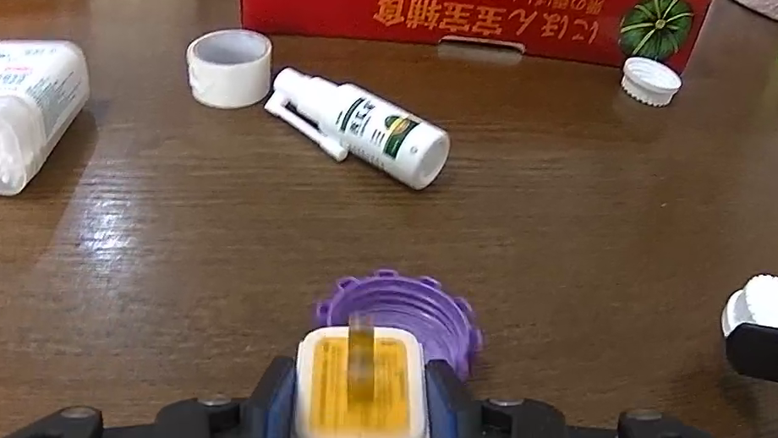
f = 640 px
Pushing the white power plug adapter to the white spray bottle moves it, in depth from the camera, farther
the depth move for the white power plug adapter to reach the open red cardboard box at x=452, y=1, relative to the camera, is farther
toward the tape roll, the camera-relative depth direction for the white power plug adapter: farther
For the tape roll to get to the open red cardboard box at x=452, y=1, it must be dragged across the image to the right.
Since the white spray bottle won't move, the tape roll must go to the right in the image to meet it.
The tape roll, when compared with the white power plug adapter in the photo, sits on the left.
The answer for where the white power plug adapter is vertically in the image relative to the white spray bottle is down.
